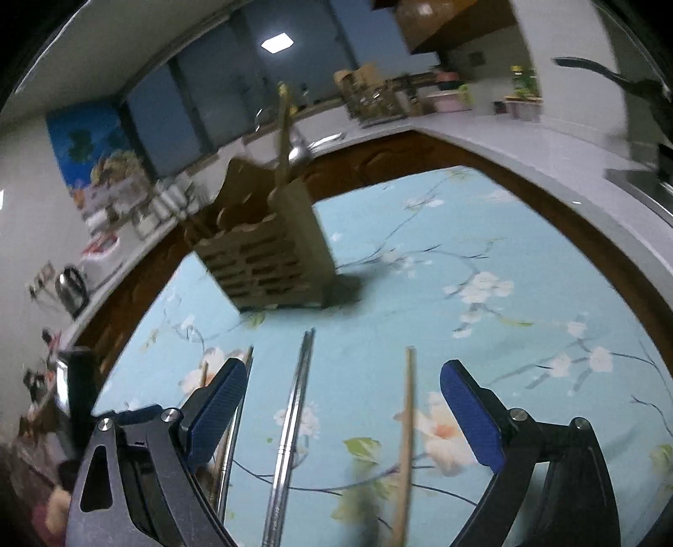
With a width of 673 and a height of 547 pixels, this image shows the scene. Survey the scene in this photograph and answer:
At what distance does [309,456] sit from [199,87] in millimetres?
2408

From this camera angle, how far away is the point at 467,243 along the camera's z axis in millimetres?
288

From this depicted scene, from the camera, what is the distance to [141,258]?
102.6 centimetres

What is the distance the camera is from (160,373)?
0.295m

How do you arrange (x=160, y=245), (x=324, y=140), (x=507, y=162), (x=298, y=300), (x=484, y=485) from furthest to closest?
(x=324, y=140) > (x=160, y=245) > (x=507, y=162) > (x=298, y=300) > (x=484, y=485)

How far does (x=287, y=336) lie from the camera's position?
0.273 metres

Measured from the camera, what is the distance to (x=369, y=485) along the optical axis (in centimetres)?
13.3

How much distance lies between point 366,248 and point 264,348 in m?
0.189

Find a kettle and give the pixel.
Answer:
(72,286)

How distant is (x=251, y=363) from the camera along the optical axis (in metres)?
0.257

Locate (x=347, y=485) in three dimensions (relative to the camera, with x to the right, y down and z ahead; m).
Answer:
(0.004, 0.132, 0.137)

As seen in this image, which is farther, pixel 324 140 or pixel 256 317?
pixel 324 140

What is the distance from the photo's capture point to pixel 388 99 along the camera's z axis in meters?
1.218

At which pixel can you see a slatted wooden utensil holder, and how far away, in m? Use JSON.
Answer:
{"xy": [269, 256], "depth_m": 0.261}

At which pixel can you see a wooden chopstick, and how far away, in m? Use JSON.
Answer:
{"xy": [407, 417], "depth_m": 0.164}

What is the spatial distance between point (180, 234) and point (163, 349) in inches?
50.84

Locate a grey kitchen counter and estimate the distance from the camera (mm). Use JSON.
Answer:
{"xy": [526, 147], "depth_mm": 366}

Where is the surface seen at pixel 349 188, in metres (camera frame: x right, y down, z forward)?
(0.039, -0.501, 1.234)

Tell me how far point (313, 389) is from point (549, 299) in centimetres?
23.1

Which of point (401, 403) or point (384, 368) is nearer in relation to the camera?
point (401, 403)

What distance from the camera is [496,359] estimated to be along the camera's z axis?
0.169 meters
